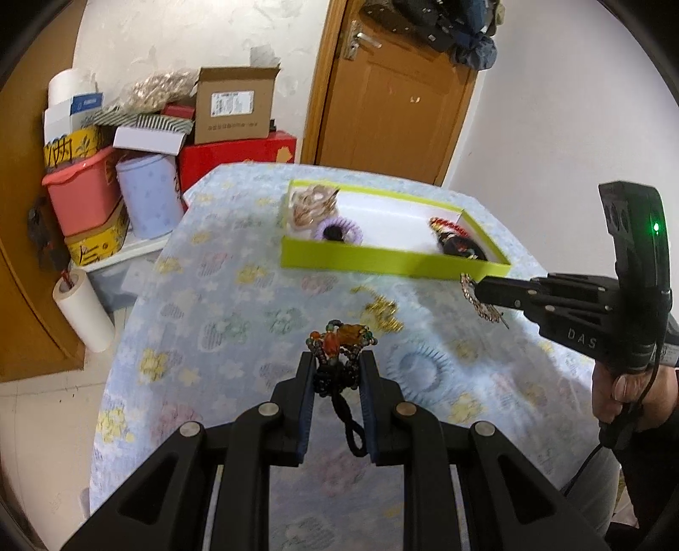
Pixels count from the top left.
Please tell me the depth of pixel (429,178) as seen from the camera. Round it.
135 cm.

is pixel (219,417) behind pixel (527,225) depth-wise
No.

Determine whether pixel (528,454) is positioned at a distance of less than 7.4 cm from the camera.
No.

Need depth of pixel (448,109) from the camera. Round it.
105 cm.

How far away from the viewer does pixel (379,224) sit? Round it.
34 cm.

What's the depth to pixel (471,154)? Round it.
125 cm.

